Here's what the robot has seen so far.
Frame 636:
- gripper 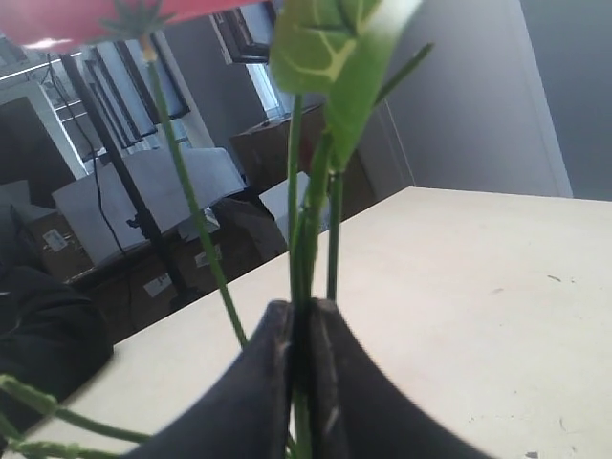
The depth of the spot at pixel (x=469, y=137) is 120.8 cm.
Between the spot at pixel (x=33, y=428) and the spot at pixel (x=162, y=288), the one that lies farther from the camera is the spot at pixel (x=162, y=288).
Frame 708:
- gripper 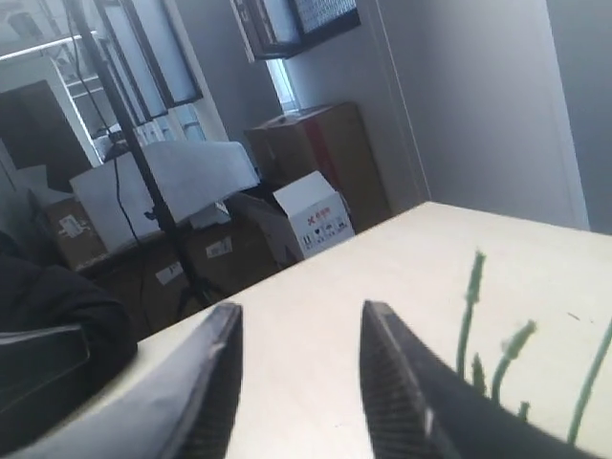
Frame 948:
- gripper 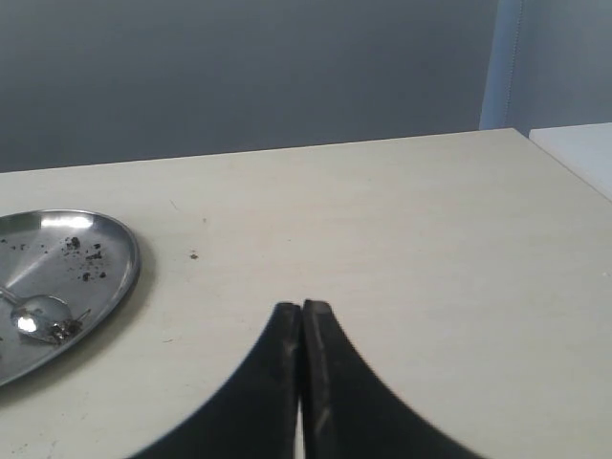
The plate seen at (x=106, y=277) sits 44.3 cm from the camera.
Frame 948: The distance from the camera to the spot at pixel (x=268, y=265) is 44.8 cm.
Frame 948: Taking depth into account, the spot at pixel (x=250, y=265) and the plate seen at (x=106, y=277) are 13.3 cm apart.
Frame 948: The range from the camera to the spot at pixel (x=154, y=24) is 83.3 cm.
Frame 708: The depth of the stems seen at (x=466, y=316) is 51.2 cm.
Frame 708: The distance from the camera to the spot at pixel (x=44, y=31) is 323.2 cm.
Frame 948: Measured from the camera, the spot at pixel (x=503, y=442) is 28.9 cm away.
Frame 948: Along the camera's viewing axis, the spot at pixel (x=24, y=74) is 87.4 cm out.
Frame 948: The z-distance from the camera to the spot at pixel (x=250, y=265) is 45.0 cm.
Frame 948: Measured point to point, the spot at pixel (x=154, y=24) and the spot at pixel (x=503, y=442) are 81.4 cm apart.
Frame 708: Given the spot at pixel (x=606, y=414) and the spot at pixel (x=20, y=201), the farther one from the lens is the spot at pixel (x=20, y=201).
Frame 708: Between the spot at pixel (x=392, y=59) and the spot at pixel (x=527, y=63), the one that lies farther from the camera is the spot at pixel (x=392, y=59).
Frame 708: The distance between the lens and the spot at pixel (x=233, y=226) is 237.0 cm.
